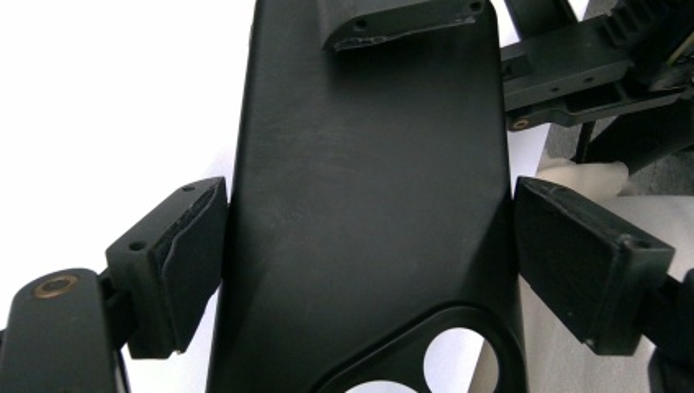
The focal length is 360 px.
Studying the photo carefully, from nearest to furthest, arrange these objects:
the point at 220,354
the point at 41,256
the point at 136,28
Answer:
the point at 220,354 → the point at 41,256 → the point at 136,28

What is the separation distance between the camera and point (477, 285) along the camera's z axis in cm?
8.2

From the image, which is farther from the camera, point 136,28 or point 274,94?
point 136,28

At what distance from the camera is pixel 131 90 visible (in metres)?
0.212

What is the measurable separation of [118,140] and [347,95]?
0.567 ft

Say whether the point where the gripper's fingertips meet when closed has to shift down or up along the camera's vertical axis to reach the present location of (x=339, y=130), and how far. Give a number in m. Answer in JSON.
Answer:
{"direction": "up", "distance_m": 0.024}

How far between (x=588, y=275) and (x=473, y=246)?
0.96 inches

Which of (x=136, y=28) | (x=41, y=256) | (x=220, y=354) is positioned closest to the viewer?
(x=220, y=354)

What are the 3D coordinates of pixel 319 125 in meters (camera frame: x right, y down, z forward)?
(-0.007, -0.018, 0.090)

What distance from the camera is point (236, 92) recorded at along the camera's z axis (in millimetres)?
222

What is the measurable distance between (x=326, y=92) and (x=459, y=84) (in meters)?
0.035

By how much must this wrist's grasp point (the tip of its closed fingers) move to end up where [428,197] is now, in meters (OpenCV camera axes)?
(0.010, -0.007, -0.027)

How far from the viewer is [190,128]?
0.695 ft

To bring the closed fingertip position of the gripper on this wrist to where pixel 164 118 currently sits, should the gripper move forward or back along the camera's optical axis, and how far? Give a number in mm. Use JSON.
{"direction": "forward", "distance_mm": 97}

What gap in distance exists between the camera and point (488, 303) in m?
0.081

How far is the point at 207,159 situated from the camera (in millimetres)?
208

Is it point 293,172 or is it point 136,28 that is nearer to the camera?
point 293,172

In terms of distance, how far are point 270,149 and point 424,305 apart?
5.2 centimetres

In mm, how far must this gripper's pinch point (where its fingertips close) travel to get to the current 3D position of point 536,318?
163

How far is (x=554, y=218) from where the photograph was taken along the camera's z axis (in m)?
0.072

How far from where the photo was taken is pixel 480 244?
3.32 inches

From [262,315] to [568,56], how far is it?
118 mm

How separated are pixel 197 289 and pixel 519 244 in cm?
7.4

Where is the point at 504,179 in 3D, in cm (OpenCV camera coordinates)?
(4.0, -0.4, 9.0)

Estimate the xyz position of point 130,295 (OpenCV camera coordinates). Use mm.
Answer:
(-38, 17, 62)

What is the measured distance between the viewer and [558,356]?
21.0 centimetres
